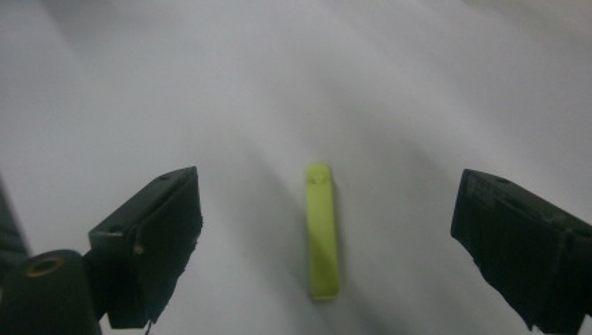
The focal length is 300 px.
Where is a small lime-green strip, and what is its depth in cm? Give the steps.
Location: (321, 231)
Opposite edges: (318, 163), (326, 300)
Apparent span = √((326 - 318)² + (300 - 163)²) = 137 px
Physical span ≈ 6.7 cm
Depth = focal length · physical span / apparent span = 300 · 6.7 / 137 = 14.7 cm
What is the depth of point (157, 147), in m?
0.18
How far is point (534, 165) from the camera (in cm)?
15.8
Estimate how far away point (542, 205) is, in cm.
6.8
